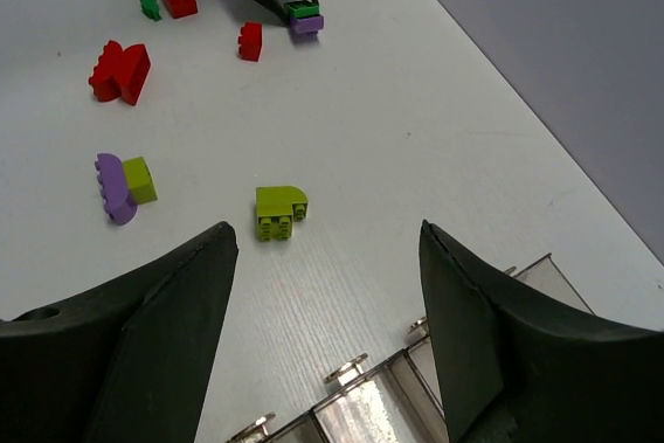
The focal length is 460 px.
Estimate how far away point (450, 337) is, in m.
0.11
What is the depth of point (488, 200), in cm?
49.2
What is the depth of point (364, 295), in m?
0.42
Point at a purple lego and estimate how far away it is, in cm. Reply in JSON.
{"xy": [120, 208], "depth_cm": 40.6}
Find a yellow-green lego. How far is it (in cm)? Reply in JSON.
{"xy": [137, 171], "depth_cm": 42.1}
